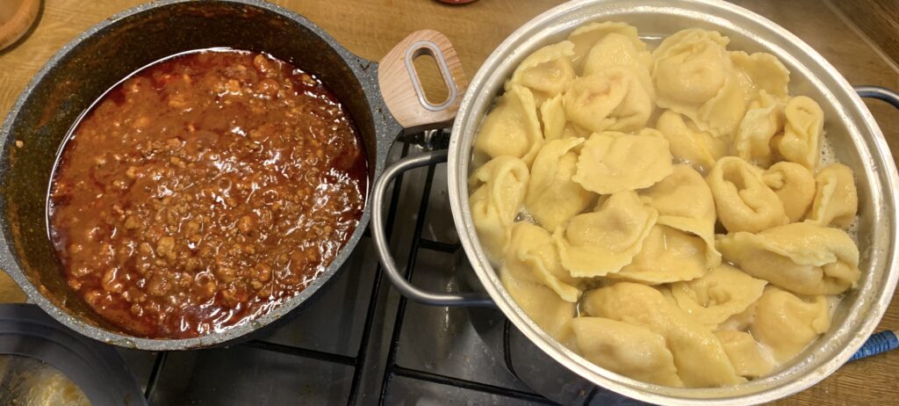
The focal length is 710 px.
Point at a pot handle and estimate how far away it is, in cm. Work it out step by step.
Location: (384, 245)
Endpoints: (386, 170), (435, 304)
Apparent size = sqrt((435 - 386)^2 + (304 - 170)^2) = 143 px
Actual size: about 7.9 cm
Depth = focal length * actual size / apparent size = 710 * 7.9 / 143 = 39.2 cm
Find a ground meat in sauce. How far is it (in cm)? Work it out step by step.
Location: (206, 193)
Endpoints: (63, 266), (348, 118)
Apparent size = sqrt((348 - 63)^2 + (266 - 118)^2) = 321 px
Actual size: about 21.6 cm
Depth = focal length * actual size / apparent size = 710 * 21.6 / 321 = 47.8 cm
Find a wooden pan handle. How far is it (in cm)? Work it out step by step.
Location: (411, 84)
Endpoints: (419, 131), (421, 30)
Apparent size = sqrt((421 - 419)^2 + (131 - 30)^2) = 101 px
Actual size: about 6.5 cm
Depth = focal length * actual size / apparent size = 710 * 6.5 / 101 = 45.7 cm
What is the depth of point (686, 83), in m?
0.419
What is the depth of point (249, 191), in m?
0.476
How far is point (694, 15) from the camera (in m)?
0.437
